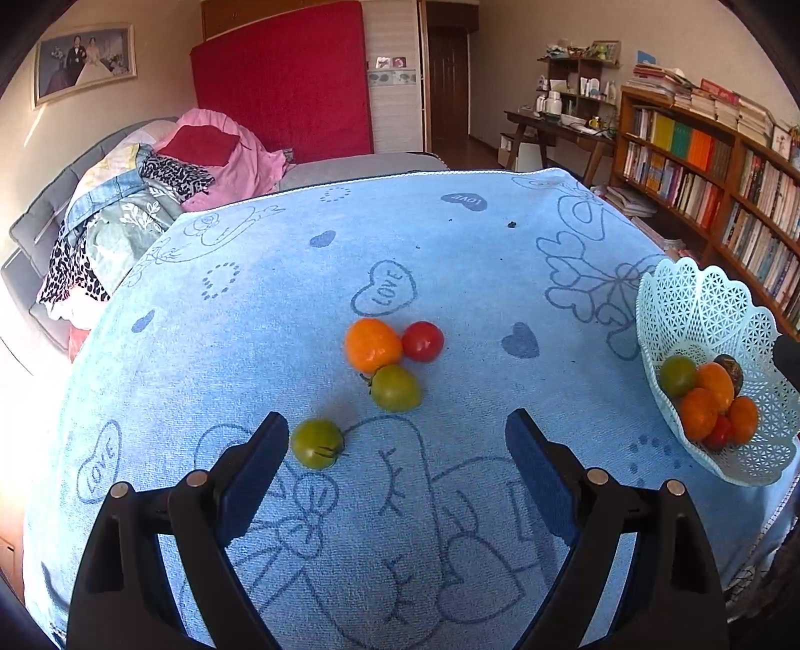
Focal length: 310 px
The depth of the red cherry tomato at (423, 339) is 205 millimeters.
Width-wise, the red cherry tomato at (423, 339) comes in at 28 millimeters.
Ranking the blue cloth at (420, 542) and the orange tomato at (373, 346) by depth, the farther comes out as the orange tomato.
